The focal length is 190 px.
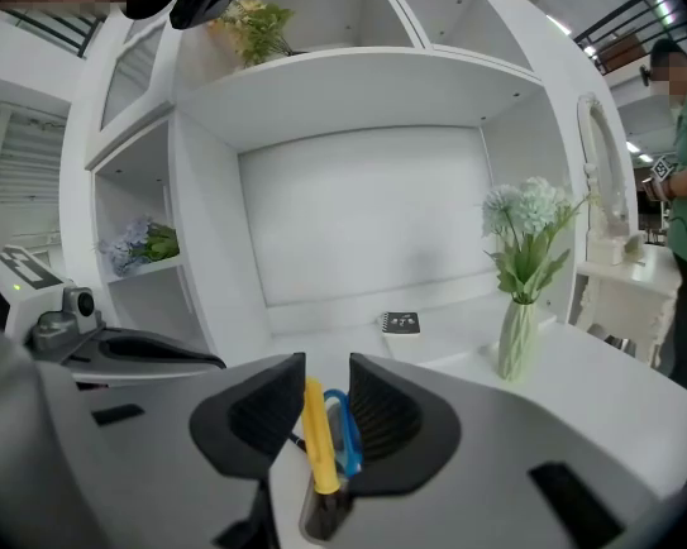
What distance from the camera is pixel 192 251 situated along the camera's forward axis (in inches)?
9.46

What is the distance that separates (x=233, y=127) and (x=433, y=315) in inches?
24.68

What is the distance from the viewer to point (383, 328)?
0.43m

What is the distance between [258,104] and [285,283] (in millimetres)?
412

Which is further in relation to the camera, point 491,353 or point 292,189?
point 292,189

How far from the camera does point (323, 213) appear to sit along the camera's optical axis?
0.46 metres

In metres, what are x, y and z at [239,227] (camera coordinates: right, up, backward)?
(-0.241, 0.109, -0.399)

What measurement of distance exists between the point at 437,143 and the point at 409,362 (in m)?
0.54

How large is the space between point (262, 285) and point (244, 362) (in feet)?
0.70

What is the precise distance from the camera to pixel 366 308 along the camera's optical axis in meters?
0.50

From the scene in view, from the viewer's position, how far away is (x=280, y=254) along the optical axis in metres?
0.48

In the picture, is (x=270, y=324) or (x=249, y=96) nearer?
(x=249, y=96)

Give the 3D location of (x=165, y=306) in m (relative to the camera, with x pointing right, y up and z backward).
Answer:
(-0.486, -0.097, -0.399)

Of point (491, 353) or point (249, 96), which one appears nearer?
point (249, 96)

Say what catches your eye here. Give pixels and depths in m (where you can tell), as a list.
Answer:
- yellow marker [320,438]
- small dark notebook [400,323]: 0.440 m
- dark pen holder [325,518]

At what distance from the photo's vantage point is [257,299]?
1.483 ft

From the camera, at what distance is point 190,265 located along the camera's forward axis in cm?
23.2

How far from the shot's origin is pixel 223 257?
1.062 feet
